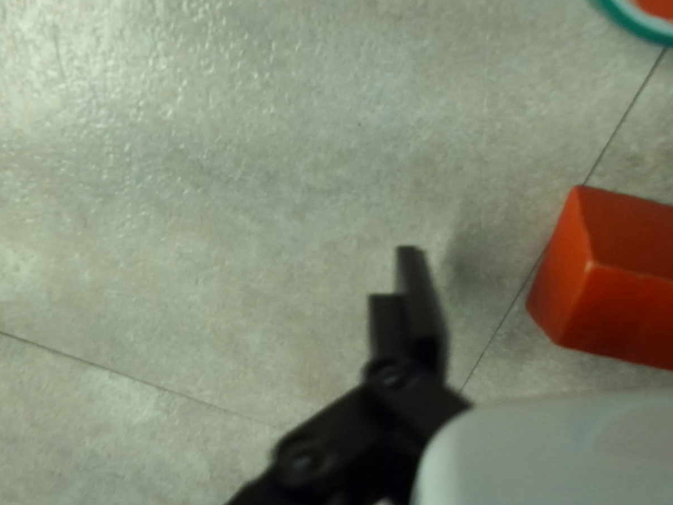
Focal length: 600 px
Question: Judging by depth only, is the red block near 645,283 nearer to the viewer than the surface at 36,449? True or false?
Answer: true

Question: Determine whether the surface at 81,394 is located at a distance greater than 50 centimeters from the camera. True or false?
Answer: false

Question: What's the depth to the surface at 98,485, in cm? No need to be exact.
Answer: I'd say 24 centimeters.

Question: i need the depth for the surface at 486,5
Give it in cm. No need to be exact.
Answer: Its depth is about 14 centimeters.

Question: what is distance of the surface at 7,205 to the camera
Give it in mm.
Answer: Somewhere near 185 millimeters.

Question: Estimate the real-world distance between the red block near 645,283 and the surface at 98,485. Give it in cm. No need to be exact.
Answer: Roughly 21 centimeters.

